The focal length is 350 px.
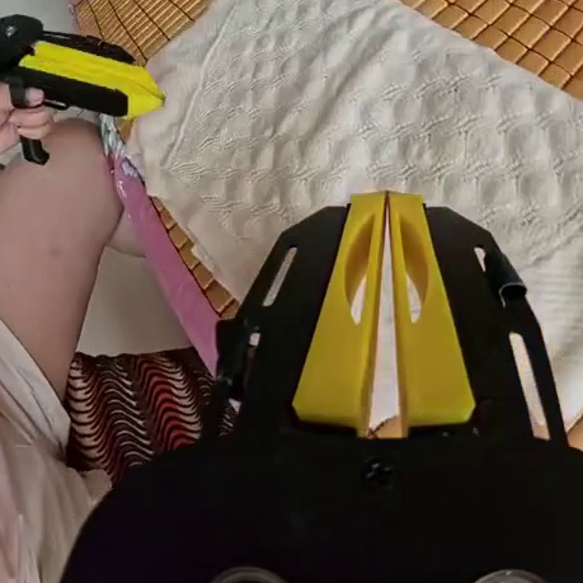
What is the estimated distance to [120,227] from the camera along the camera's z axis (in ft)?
1.52

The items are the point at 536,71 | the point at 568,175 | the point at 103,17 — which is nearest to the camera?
the point at 568,175

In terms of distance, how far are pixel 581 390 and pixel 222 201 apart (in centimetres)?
28.3

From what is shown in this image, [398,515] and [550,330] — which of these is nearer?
[398,515]

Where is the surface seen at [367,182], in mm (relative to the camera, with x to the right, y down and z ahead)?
(51, -74, 232)

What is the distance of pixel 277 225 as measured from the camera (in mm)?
263

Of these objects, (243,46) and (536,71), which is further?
(243,46)

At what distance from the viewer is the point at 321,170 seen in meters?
0.25

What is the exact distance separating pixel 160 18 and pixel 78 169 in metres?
0.23

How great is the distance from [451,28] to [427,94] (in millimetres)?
90

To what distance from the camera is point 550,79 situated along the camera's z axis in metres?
0.19

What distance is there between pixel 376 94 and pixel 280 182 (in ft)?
0.33

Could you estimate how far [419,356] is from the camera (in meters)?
0.07

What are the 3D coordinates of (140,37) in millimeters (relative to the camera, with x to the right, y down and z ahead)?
(-229, -319, 388)

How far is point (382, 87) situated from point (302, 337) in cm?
23.0

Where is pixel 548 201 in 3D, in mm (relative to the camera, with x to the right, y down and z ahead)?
(142, -44, 158)

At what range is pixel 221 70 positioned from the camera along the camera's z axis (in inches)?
11.68

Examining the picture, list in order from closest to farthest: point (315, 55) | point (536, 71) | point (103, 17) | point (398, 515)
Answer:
1. point (398, 515)
2. point (536, 71)
3. point (315, 55)
4. point (103, 17)

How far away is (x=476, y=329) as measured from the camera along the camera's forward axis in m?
0.07

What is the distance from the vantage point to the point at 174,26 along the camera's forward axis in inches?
14.18

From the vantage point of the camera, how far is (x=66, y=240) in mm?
383

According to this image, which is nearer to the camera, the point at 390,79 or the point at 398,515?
the point at 398,515

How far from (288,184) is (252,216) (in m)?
0.04
